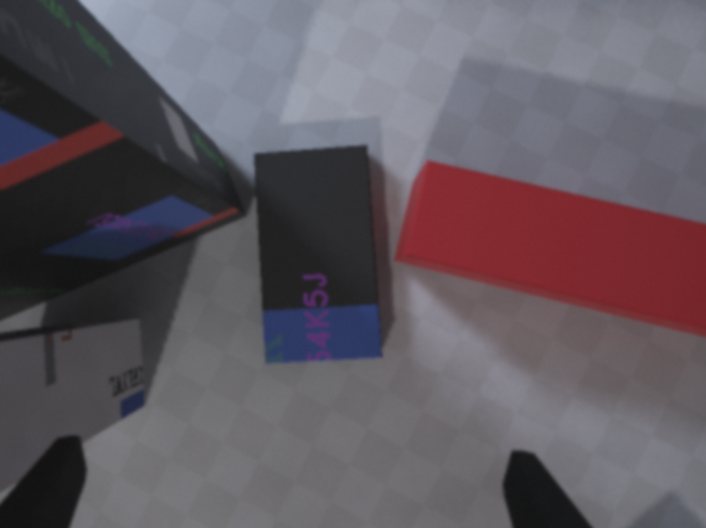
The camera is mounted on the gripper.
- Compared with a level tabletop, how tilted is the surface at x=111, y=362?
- 90 deg
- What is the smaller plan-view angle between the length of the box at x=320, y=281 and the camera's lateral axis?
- 86 deg
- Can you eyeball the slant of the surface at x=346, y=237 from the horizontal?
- 0 deg
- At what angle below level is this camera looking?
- 88 deg
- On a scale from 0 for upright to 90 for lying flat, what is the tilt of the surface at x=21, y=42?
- 0 deg
